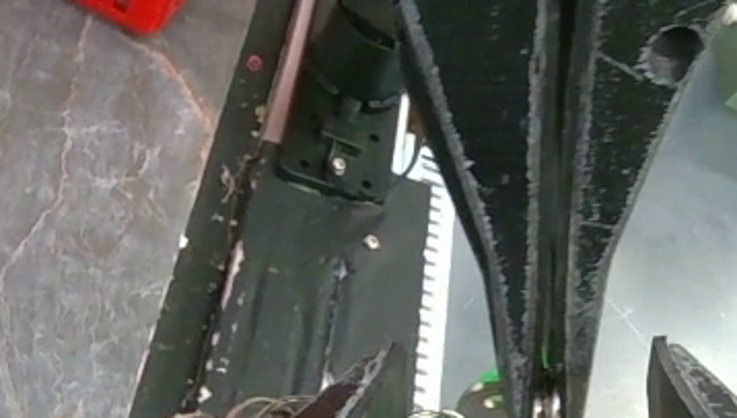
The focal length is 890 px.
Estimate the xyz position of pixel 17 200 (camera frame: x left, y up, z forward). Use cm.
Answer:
(17.4, 0.3, 49.1)

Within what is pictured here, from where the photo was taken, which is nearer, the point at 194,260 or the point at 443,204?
the point at 194,260

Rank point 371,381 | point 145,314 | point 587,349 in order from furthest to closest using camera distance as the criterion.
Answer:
point 145,314
point 587,349
point 371,381

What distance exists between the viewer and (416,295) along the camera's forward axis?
54.0cm

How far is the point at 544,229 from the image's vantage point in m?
0.136

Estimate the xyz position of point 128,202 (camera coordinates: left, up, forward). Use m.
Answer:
(0.126, 0.003, 0.512)

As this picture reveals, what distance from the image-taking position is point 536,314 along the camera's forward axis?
0.144 m

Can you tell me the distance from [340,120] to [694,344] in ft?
0.955

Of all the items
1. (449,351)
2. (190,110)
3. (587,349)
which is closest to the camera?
(587,349)

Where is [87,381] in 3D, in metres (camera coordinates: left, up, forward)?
(0.130, -0.083, 0.449)

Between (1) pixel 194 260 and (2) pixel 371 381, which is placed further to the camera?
(1) pixel 194 260

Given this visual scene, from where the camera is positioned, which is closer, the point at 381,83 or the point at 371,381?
the point at 371,381

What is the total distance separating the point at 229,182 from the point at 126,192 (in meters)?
0.058

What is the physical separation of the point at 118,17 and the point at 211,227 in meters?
0.144

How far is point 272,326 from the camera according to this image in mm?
498

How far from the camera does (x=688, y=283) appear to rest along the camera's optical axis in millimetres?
635

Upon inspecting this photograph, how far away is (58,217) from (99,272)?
0.038 m

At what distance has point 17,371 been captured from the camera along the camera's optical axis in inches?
17.37

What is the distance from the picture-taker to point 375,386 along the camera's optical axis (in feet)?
0.396

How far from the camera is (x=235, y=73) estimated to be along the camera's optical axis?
0.594 m

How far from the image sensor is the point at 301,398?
1.531 ft

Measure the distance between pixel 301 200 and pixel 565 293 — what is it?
41.7cm

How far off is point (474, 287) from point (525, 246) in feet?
1.410
